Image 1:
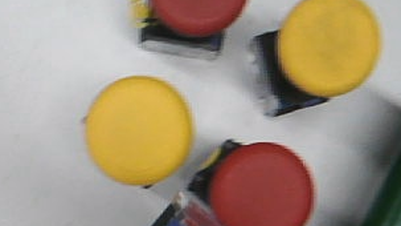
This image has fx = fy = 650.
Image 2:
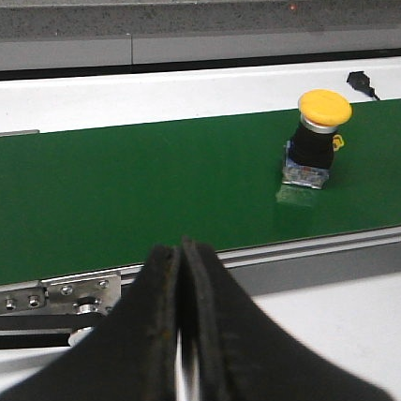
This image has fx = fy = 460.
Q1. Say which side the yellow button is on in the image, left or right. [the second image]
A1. Right.

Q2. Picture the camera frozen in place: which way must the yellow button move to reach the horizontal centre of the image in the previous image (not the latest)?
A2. Right.

